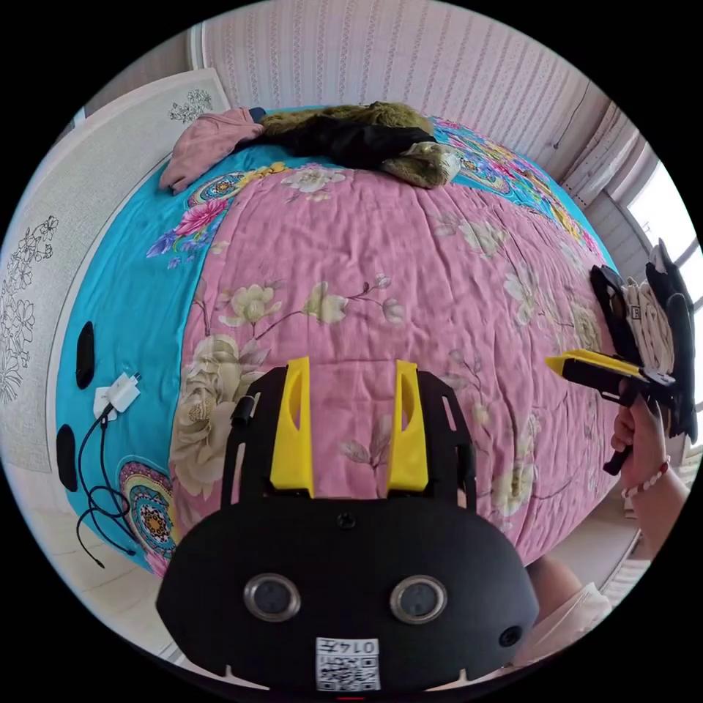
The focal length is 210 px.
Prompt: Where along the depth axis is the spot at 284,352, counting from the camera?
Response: 159 mm from the camera.

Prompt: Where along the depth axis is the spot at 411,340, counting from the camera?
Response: 170 mm from the camera.

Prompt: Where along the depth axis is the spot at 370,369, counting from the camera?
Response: 162 mm from the camera.

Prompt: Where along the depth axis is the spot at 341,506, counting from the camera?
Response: 49 mm from the camera.

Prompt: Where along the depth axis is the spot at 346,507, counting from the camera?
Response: 49 mm from the camera.

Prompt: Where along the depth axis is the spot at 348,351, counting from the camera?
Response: 163 mm from the camera.

